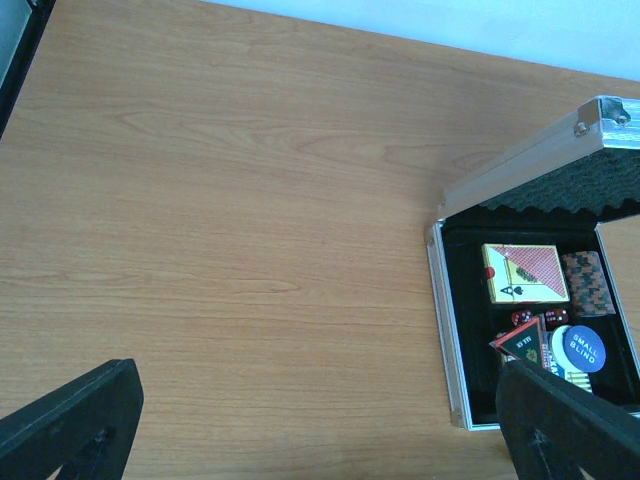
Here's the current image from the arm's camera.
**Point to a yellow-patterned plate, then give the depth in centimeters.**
There isn't a yellow-patterned plate in this view.

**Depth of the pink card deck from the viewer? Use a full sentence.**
The distance between the lens and the pink card deck is 42.2 centimeters.

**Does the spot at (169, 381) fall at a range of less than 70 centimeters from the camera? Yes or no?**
yes

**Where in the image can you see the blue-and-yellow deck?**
This photo doesn't show any blue-and-yellow deck.

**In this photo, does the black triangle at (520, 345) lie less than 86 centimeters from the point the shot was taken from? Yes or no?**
yes

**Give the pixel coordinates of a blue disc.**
(582, 348)

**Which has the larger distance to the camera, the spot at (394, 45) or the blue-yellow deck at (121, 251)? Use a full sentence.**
I don't see a blue-yellow deck.

